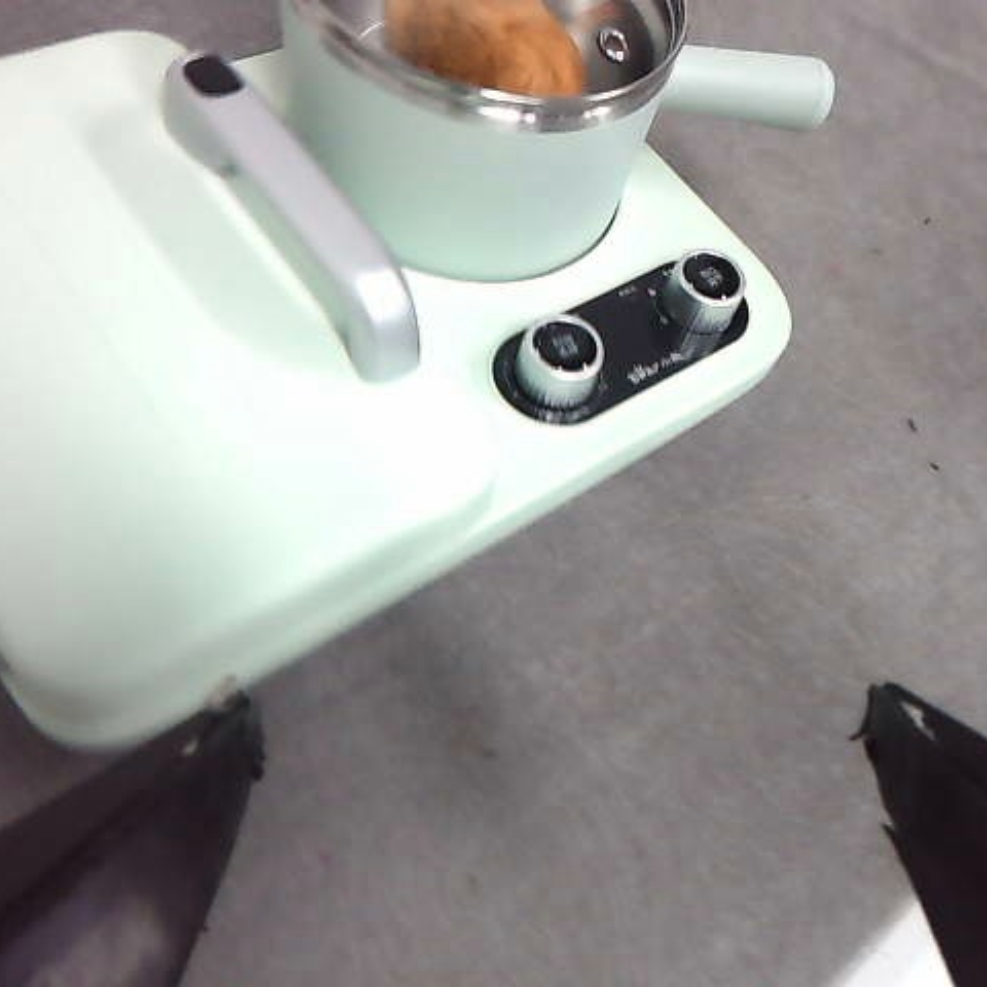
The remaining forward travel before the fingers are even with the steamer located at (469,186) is 26.5 cm.
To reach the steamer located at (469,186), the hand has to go left.
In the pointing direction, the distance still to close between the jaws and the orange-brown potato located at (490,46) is 28.7 cm.
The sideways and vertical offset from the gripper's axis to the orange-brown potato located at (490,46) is 2.9 cm to the left and 10.6 cm up.
